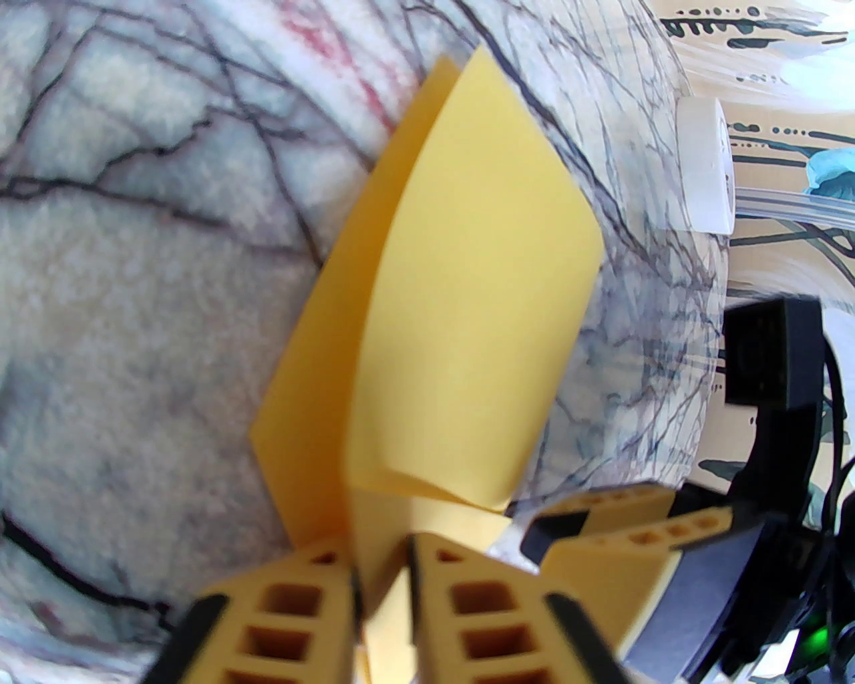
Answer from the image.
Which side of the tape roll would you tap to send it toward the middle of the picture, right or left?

right

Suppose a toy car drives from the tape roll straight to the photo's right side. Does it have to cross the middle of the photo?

no

